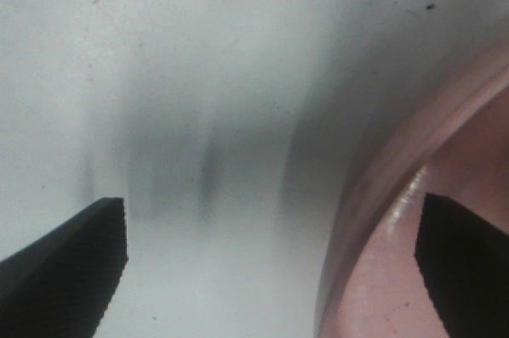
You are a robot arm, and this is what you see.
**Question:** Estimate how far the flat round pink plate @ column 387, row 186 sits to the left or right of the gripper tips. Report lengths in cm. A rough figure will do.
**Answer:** 4 cm right

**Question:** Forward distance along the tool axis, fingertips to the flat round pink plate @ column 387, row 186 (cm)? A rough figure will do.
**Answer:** ~2 cm

